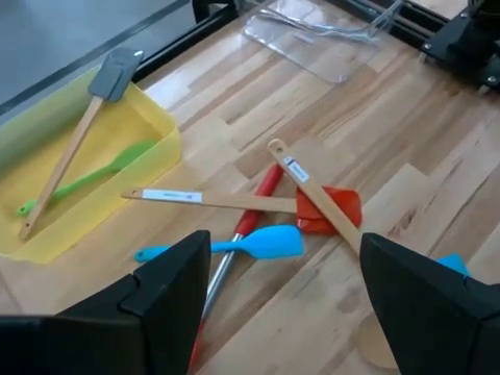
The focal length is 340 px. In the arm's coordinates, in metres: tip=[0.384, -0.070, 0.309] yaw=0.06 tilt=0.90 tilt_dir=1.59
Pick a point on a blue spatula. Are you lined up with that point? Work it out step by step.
Blue spatula: pixel (255, 245)
Spot straight below the gripper: (249, 351)
Error right in the image ≈ 0.004 m
Error up in the image ≈ 0.108 m
Image right, in the arm's axes = (cos(yaw), sin(yaw)) = (cos(0.06), sin(0.06)) = (0.998, 0.060)
Image up, in the arm's axes = (-sin(yaw), cos(yaw)) = (-0.060, 0.998)
Move = error right * image right + error up * image up = 0.004 * (0.998, 0.060) + 0.108 * (-0.060, 0.998) = (-0.002, 0.108) m
New position = tip + move = (0.384, -0.070) + (-0.002, 0.108) = (0.382, 0.038) m
Length of the move = sqrt((-0.002)^2 + 0.108^2) = 0.108 m
Lined up (within 0.02 m)? 0.108 >= 0.02, so no
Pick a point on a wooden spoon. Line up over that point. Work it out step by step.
Wooden spoon: pixel (318, 203)
Spot straight below the gripper: (249, 351)
Error right in the image ≈ 0.082 m
Error up in the image ≈ 0.162 m
Image right, in the arm's axes = (cos(yaw), sin(yaw)) = (cos(0.06), sin(0.06)) = (0.998, 0.060)
Image up, in the arm's axes = (-sin(yaw), cos(yaw)) = (-0.060, 0.998)
Move = error right * image right + error up * image up = 0.082 * (0.998, 0.060) + 0.162 * (-0.060, 0.998) = (0.072, 0.167) m
New position = tip + move = (0.384, -0.070) + (0.072, 0.167) = (0.456, 0.097) m
Length of the move = sqrt(0.072^2 + 0.167^2) = 0.182 m
Lined up already (within 0.02 m)? 0.182 >= 0.02, so no
